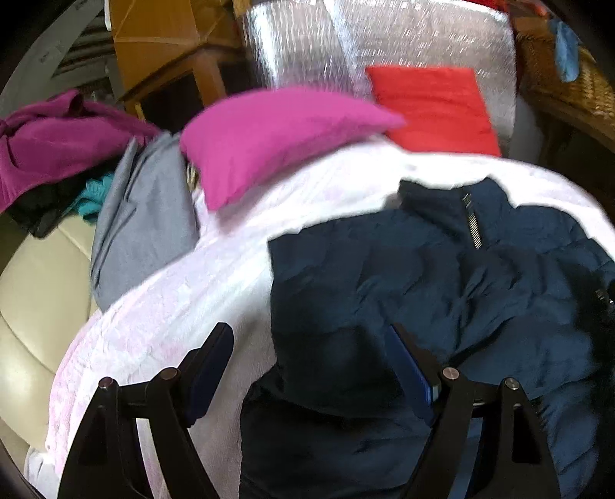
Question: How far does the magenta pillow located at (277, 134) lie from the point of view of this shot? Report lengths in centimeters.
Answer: 31.4 cm, roughly.

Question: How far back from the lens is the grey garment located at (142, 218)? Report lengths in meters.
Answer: The depth is 0.379 m.

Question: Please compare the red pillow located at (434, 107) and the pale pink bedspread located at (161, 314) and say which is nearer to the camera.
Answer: That's the pale pink bedspread.

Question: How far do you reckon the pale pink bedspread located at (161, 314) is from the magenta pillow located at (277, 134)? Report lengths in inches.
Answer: That's roughly 12.3 in.

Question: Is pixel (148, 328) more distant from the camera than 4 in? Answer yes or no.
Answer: Yes

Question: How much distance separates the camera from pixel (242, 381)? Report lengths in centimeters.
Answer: Maybe 19.0 cm.

